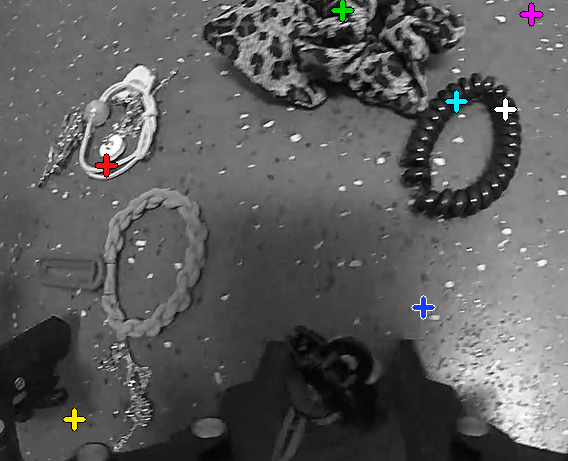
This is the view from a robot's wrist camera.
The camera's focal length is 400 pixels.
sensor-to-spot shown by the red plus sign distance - 181 mm
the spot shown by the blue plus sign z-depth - 127 mm
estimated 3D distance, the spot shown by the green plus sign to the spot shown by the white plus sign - 73 mm
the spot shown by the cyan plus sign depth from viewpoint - 135 mm
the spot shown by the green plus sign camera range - 128 mm
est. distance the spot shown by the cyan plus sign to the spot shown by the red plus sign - 160 mm
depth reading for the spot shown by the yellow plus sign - 147 mm
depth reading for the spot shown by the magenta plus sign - 153 mm
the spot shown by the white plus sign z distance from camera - 132 mm
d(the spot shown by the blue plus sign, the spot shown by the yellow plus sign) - 157 mm
